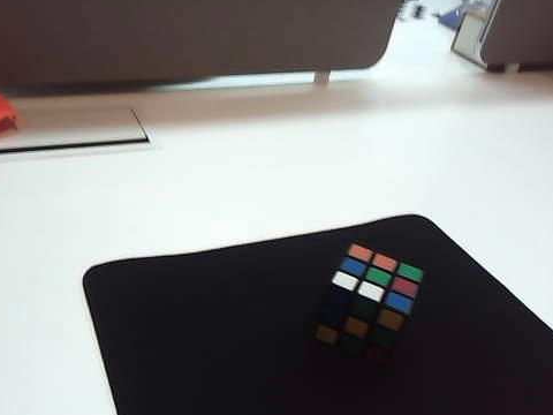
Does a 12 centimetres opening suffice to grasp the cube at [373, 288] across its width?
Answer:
yes
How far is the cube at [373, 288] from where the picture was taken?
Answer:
37.6 centimetres
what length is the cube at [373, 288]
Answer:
8.2 centimetres
